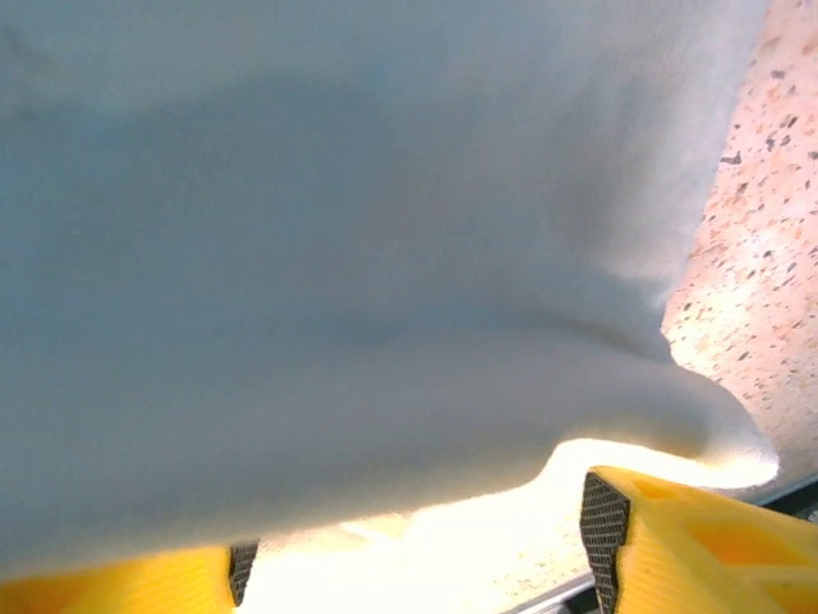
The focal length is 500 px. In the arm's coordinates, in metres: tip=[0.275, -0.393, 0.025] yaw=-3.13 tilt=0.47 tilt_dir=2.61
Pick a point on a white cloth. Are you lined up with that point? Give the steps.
White cloth: pixel (341, 256)
Where the gripper would land: (392, 438)
Error right in the picture ≈ -0.006 m
Error up in the picture ≈ 0.047 m
Picture right, in the arm's axes = (cos(yaw), sin(yaw)) = (cos(-3.13), sin(-3.13)) = (-1.000, -0.012)
Picture up, in the arm's axes = (-sin(yaw), cos(yaw)) = (0.012, -1.000)
Move = error right × picture right + error up × picture up = -0.006 × (-1.000, -0.012) + 0.047 × (0.012, -1.000) = (0.007, -0.047) m
New position = tip + move = (0.275, -0.393) + (0.007, -0.047) = (0.282, -0.440) m
Length of the move = √(0.007² + (-0.047)²) = 0.048 m
Lined up (within 0.02 m)? 0.048 ≥ 0.02, so no
